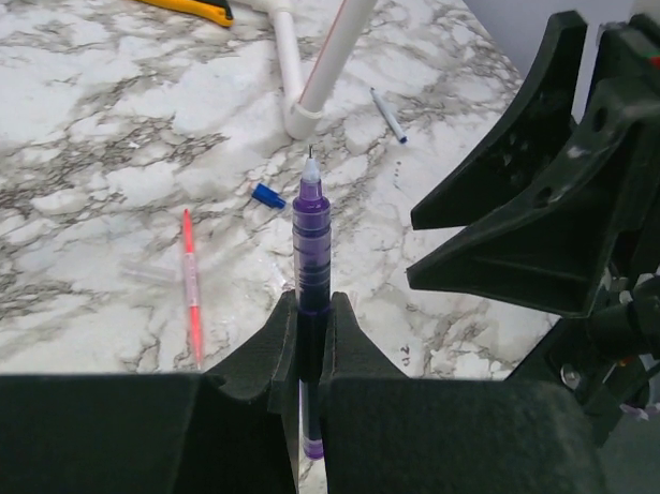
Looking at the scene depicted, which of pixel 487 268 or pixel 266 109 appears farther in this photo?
pixel 266 109

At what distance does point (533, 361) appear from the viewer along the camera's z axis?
47.7 centimetres

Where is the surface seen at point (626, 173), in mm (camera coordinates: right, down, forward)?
(97, -24, 134)

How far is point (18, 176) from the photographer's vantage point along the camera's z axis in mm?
348

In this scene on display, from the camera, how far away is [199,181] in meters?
0.409

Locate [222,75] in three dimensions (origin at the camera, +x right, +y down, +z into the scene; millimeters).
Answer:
(-120, -192, 471)

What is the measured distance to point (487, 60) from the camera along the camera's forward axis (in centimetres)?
70.1

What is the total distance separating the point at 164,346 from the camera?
339 millimetres

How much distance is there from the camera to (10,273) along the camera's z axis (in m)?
0.319

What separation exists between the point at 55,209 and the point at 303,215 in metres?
0.333

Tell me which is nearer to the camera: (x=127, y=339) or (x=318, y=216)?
(x=318, y=216)

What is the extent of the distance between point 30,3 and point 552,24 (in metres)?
0.480

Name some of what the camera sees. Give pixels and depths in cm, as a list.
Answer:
- marble (237,120): 45.5 cm
- pink-red pen (191,292): 36.0 cm
- small blue cap (269,196): 42.1 cm
- dark purple pen (310,237): 10.4 cm

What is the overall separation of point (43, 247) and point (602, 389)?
604 mm

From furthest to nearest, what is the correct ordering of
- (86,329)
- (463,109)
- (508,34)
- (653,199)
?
(508,34), (463,109), (86,329), (653,199)

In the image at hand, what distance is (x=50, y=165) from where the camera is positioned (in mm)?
362

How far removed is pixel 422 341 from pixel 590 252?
0.286 metres

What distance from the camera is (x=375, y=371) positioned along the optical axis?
80mm
